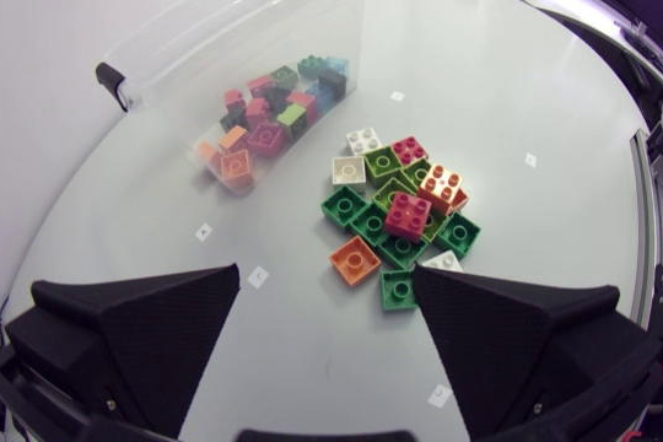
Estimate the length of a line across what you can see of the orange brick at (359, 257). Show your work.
Actual span ≈ 3.4 cm
Endpoints: (339, 273), (371, 249)
Span in the image = √((371 - 339)² + (273 - 249)²) = 40 px
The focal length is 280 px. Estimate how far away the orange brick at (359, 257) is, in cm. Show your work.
Distance from the camera = focal length × actual span / span in the image = 280 × 3.4 / 40 = 23.8 cm
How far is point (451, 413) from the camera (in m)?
0.167
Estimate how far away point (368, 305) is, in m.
0.227
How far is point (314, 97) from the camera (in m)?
0.301
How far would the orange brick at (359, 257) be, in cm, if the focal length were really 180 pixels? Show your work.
Distance from the camera = focal length × actual span / span in the image = 180 × 3.4 / 40 = 15.3 cm
